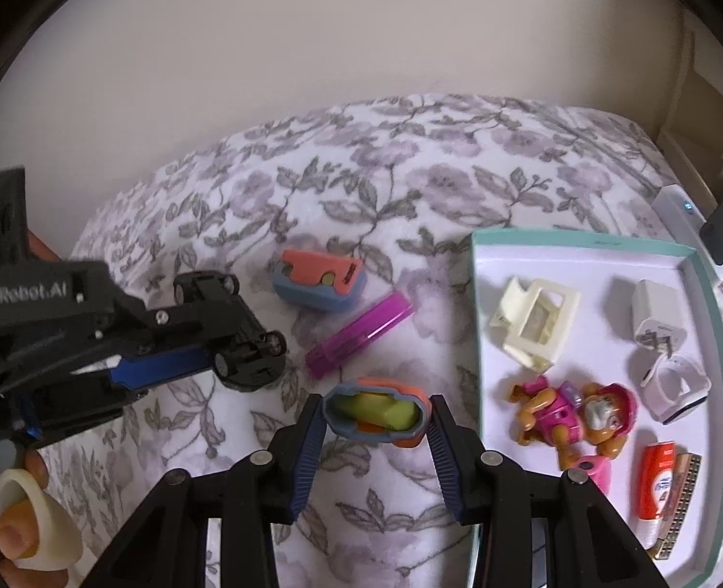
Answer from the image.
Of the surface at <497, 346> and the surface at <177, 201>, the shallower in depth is the surface at <497, 346>.
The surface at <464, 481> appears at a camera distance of 2.6 inches.
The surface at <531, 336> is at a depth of 6.2 inches.
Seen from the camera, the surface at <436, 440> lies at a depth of 3.8 inches.
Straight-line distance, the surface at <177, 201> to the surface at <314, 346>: 14.1 inches.
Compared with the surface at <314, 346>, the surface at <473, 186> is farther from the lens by 1.5 inches.
